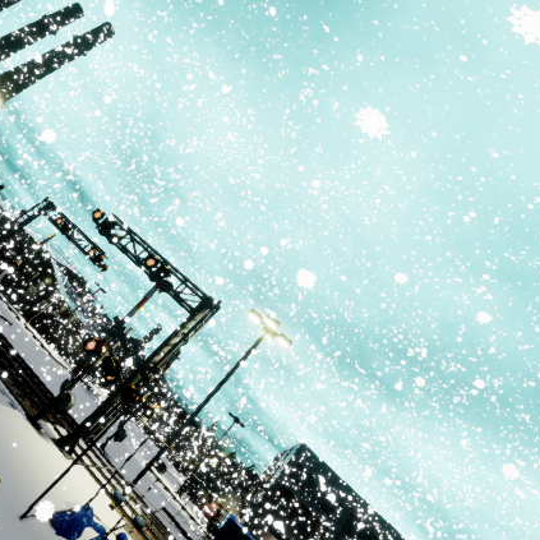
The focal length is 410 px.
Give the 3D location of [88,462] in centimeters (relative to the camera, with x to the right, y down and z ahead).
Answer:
(-854, 884, 1878)

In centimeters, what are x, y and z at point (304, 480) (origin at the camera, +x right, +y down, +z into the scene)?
(370, 2643, 5567)

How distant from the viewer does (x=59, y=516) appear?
32.7ft

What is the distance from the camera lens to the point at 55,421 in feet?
64.3

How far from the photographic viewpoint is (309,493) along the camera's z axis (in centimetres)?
5503

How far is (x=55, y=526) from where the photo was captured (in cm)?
976

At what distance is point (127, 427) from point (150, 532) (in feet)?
177

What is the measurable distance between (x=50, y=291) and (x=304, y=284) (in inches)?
2640

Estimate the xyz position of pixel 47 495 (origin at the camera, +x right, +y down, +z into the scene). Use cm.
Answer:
(-613, 610, 1097)

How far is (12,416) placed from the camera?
44.4 ft

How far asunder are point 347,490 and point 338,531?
14.9 ft

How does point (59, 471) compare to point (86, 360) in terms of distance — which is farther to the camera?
point (86, 360)

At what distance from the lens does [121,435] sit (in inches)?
1002

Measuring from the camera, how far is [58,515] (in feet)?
34.1

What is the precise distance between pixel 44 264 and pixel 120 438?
127 ft

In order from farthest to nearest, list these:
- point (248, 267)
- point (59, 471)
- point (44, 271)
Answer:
point (44, 271)
point (59, 471)
point (248, 267)

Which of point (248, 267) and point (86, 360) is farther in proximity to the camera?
point (86, 360)

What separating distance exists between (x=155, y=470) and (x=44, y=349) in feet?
61.7

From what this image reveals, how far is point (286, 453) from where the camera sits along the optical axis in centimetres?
6735

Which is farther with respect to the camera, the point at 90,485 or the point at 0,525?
the point at 90,485

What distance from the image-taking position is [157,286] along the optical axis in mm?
18412

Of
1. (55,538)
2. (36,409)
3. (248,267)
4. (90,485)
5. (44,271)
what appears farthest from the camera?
(44,271)

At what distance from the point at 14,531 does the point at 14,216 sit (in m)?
65.2
